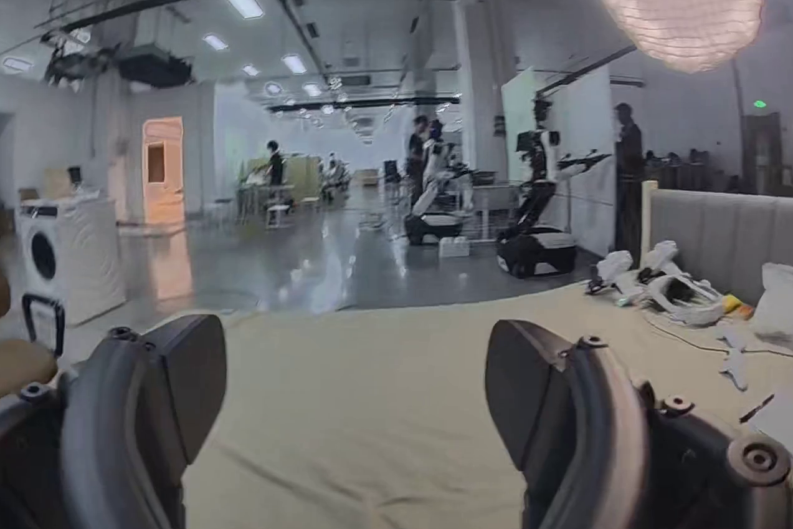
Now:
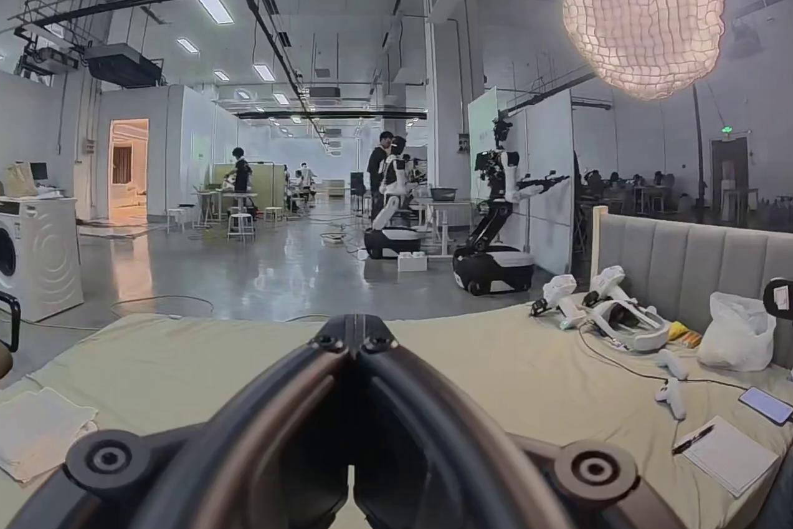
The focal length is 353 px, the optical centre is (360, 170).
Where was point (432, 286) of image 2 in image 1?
[474, 271]
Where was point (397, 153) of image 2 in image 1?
[435, 137]
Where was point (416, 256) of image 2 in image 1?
[458, 241]
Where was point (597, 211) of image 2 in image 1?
[647, 186]
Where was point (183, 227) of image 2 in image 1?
[220, 222]
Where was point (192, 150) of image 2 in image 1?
[225, 145]
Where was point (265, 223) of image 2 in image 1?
[302, 215]
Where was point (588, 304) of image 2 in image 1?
[642, 281]
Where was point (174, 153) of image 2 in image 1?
[209, 148]
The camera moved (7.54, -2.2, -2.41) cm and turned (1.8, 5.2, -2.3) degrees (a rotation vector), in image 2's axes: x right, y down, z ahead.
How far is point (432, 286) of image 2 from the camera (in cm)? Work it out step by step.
Same point in image 1: (474, 271)
Lens distortion: small
Corrected for the turn = (474, 271) rotated by (-1.8, -5.2, 2.3) degrees = (436, 284)
Parallax in x = 436 - 432 = 4 px, too small to triangulate
Depth by eye ≈ 312.3 cm
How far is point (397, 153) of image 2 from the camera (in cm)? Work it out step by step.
Same point in image 1: (435, 137)
Lens distortion: small
Corrected for the turn = (435, 137) rotated by (-1.8, -5.2, 2.3) degrees = (403, 151)
Parallax in x = 403 - 397 = 6 px, too small to triangulate
Depth by eye ≈ 451.4 cm
